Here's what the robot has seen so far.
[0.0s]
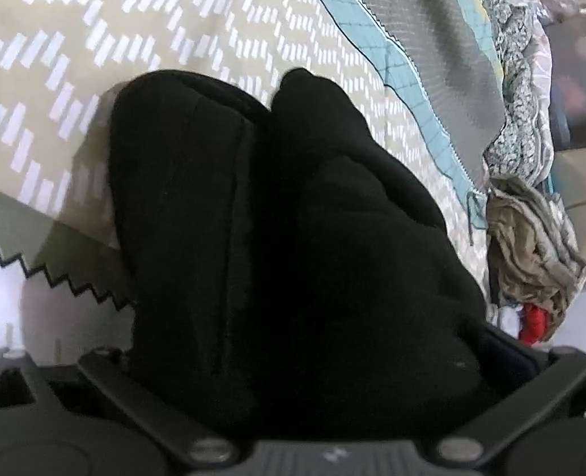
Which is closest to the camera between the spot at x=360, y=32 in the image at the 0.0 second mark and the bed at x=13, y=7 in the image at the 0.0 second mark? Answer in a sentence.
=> Between the spot at x=360, y=32 in the image at the 0.0 second mark and the bed at x=13, y=7 in the image at the 0.0 second mark, the lens is nearest to the bed at x=13, y=7 in the image at the 0.0 second mark.
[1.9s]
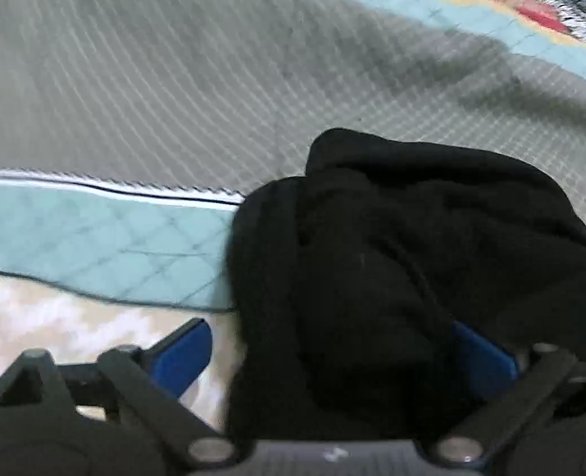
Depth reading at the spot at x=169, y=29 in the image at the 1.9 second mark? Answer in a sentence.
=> The camera depth at the spot at x=169, y=29 in the image at the 1.9 second mark is 12.9 in.
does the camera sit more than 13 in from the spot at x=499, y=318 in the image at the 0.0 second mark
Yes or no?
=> Yes.
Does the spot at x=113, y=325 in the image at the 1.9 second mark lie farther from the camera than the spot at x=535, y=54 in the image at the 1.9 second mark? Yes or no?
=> No.
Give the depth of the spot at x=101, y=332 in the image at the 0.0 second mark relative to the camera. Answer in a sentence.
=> The depth of the spot at x=101, y=332 in the image at the 0.0 second mark is 5.1 in.
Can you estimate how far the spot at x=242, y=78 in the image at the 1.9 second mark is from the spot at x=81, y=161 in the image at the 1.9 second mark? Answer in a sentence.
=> As the crow flies, the spot at x=81, y=161 in the image at the 1.9 second mark to the spot at x=242, y=78 in the image at the 1.9 second mark is 5.9 in.
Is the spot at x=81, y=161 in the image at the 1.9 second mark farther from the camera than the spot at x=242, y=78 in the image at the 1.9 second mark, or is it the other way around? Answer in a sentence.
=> When the spot at x=81, y=161 in the image at the 1.9 second mark and the spot at x=242, y=78 in the image at the 1.9 second mark are compared by camera distance, the farther is the spot at x=242, y=78 in the image at the 1.9 second mark.
